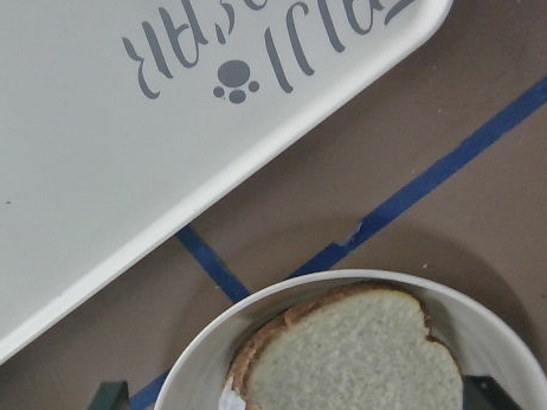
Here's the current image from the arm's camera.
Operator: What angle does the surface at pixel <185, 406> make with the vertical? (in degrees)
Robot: 46
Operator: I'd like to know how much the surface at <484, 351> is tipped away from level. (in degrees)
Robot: 47
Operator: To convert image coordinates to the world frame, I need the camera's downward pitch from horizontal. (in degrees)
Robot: 77
